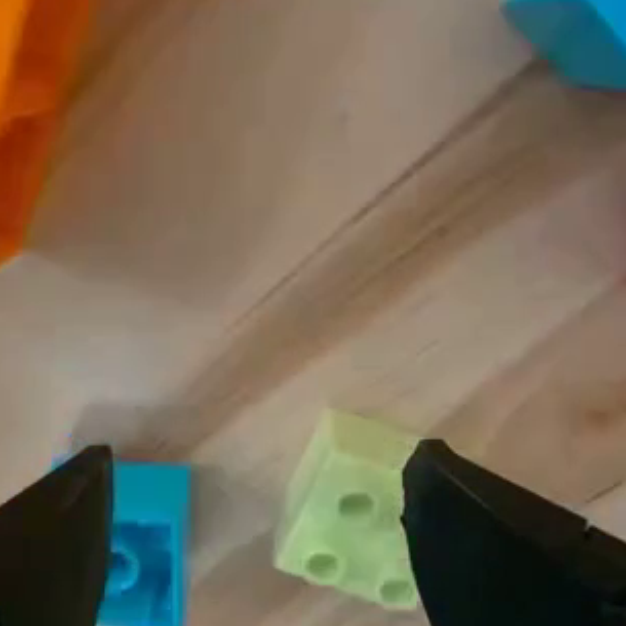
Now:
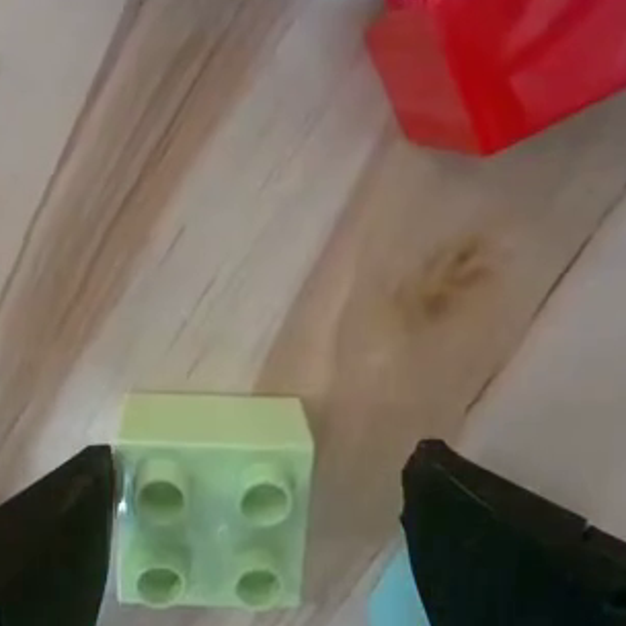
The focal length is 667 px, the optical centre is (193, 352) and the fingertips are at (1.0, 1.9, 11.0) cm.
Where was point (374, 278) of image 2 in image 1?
[560, 384]
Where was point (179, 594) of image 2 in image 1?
[335, 577]
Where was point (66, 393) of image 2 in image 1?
[284, 388]
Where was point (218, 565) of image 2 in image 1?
[372, 565]
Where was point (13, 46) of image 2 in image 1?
[369, 108]
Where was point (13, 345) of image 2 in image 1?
[254, 338]
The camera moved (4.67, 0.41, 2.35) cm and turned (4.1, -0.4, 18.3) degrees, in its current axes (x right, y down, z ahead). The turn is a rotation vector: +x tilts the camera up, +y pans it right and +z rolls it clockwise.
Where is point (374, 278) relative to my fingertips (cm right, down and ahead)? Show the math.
Match in image 1: (560, 384)
Lens distortion: small
Corrected for the turn = (560, 384) rotated by (-4.1, 0.4, -18.3) degrees = (565, 313)
Disparity in x = 565 − 374 = 191 px
Pixels from centre = 565 − 193 = 372 px
Depth = (focal length × move right − pixels from centre × move ahead) ÷ disparity = (667 × 4.67 − 372 × 2.35) ÷ 191 = (3114.89 − 874.2) ÷ 191 = 2240.69 ÷ 191 = 11.7 cm
Right of the camera = (x − centre x) × depth ÷ focal length = (374 − 193) × 11.7 ÷ 667 = 3.2 cm
Down from the camera = (y − centre y) × depth ÷ focal length = (278 − 352) × 11.7 ÷ 667 = -1.3 cm
From the fingertips = (right, down, depth) − fingertips = (3.2, -1.3, 11.7) − (1.0, 1.9, 11.0) = (2.2, -3.2, 0.7) cm
Between the fingers? no
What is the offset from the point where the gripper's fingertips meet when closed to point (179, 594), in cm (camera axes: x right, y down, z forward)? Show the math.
Match in image 1: (335, 577)
Lens distortion: small
Corrected for the turn = (335, 577) rotated by (-4.1, 0.4, -18.3) degrees = (416, 572)
Disparity in x = 416 − 179 = 237 px
Pixels from centre = 416 − 193 = 223 px
Depth = (focal length × move right − pixels from centre × move ahead) ÷ disparity = (667 × 4.67 − 223 × 2.35) ÷ 237 = (3114.89 − 524.05) ÷ 237 = 2590.84 ÷ 237 = 10.9 cm
Right of the camera = (x − centre x) × depth ÷ focal length = (179 − 193) × 10.9 ÷ 667 = -0.2 cm
Down from the camera = (y − centre y) × depth ÷ focal length = (594 − 352) × 10.9 ÷ 667 = 4.0 cm
From the fingertips = (right, down, depth) − fingertips = (-0.2, 4.0, 10.9) − (1.0, 1.9, 11.0) = (-1.2, 2.1, -0.1) cm
Between the fingers? no
